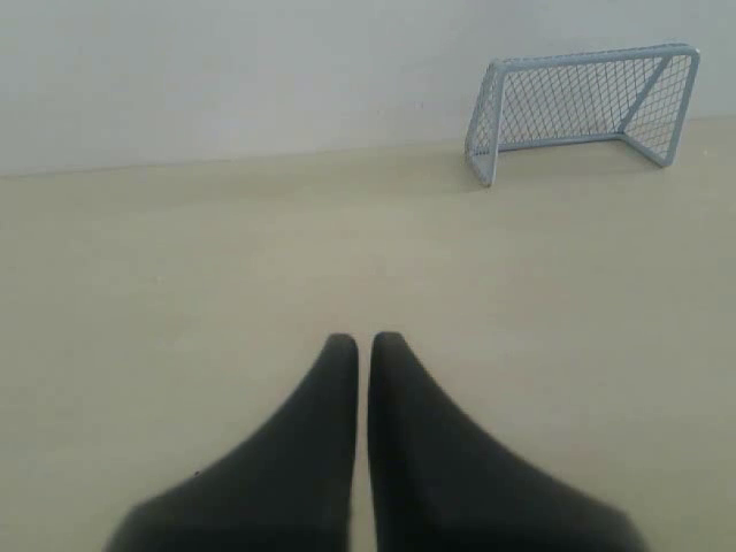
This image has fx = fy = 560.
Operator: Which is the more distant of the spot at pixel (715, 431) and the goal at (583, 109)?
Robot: The goal at (583, 109).
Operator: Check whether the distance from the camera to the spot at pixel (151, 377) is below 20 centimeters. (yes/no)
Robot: No.
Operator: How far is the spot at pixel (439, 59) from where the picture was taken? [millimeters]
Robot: About 633 millimeters.
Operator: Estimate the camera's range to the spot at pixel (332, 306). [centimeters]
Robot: About 43.3 centimeters.
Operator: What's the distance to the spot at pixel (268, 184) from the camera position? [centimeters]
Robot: About 61.9 centimeters.
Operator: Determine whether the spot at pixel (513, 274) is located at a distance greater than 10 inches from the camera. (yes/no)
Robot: Yes.
